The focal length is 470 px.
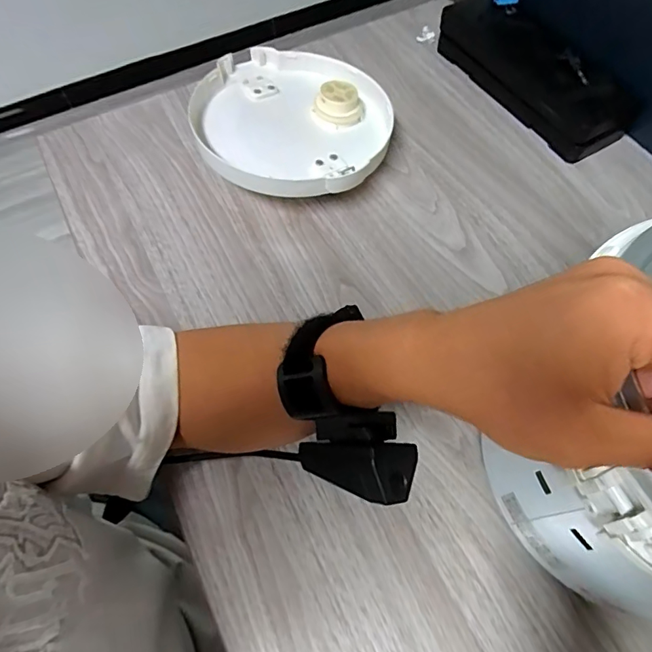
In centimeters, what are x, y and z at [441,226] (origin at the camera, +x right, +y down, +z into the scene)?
(12.0, -10.4, 47.7)

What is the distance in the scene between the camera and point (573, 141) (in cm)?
49.0

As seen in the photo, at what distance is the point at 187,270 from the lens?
45.6 cm

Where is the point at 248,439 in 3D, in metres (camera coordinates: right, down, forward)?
(-0.050, 0.073, 0.309)

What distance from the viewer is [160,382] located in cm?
29.1

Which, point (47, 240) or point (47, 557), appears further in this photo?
point (47, 240)

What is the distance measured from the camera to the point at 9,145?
1.474 metres

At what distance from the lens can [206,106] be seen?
49.9 centimetres

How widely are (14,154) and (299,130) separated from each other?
138.2cm

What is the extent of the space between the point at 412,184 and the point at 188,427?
0.340 meters

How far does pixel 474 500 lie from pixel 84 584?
261mm

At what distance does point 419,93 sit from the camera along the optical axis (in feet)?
1.886

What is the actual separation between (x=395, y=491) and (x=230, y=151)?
0.400 meters

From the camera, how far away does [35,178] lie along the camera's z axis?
1434 mm

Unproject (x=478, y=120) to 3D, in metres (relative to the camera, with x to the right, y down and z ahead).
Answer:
(0.180, -0.244, 0.542)

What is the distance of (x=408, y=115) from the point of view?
1.788 ft

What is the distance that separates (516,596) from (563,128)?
18.17 inches

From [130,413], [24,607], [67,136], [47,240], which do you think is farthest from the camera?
[47,240]

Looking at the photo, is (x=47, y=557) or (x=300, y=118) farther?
(x=300, y=118)

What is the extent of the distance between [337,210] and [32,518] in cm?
36.1

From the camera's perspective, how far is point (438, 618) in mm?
327

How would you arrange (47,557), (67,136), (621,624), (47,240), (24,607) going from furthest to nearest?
(47,240)
(67,136)
(621,624)
(47,557)
(24,607)
